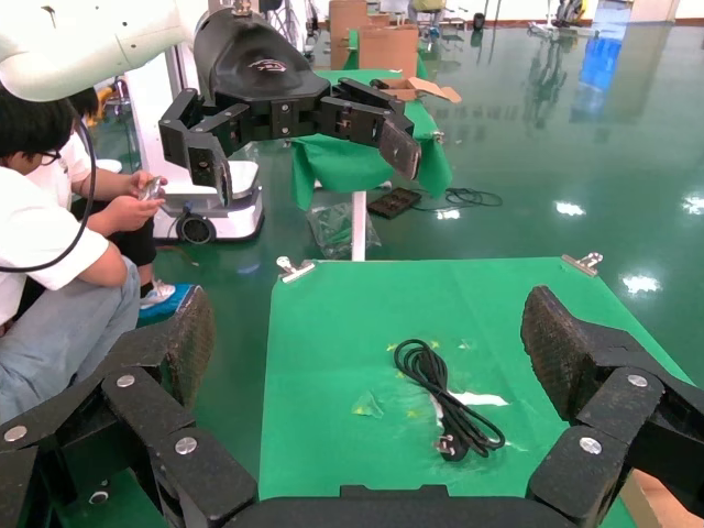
**How far apart are pixel (x=228, y=436) and pixel (x=312, y=484) in real space, point to point? Give it in mm. Just the number.**
1036

**Report the depth value at pixel (x=521, y=481). Give it in mm. Just the number.**
547

**is pixel (x=277, y=317) nearer to camera compared to pixel (x=228, y=436)
Return a boolean.**
True

**Is pixel (x=52, y=217) in front of pixel (x=499, y=466), as seen from the camera? Return a boolean.**
False

**Is pixel (x=312, y=484) in excess of 1000 mm from the lens? Return a boolean.**
False

**does pixel (x=40, y=322) exceed 600 mm in distance from the camera
Return a boolean.**
True

**Say how far pixel (x=52, y=217) is from pixel (x=40, y=322). Give it in mm. Just the number.**
245

